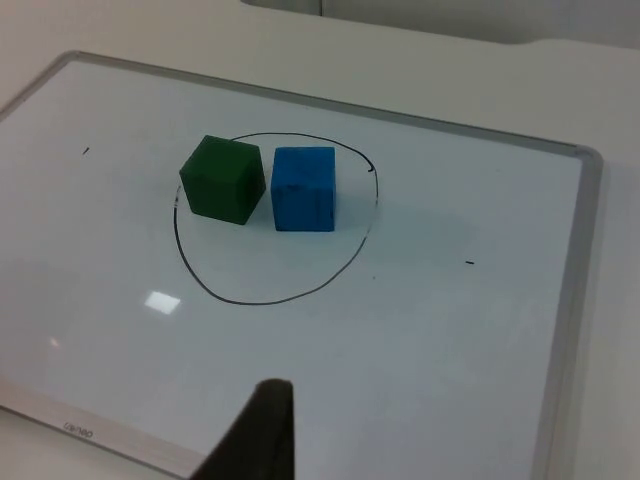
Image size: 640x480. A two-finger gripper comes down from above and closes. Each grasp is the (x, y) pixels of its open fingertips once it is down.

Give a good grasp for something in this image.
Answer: [[262, 195], [347, 194]]

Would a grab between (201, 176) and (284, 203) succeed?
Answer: No

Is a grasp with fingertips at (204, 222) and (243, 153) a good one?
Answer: Yes

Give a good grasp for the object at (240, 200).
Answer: [[214, 220], [267, 161]]

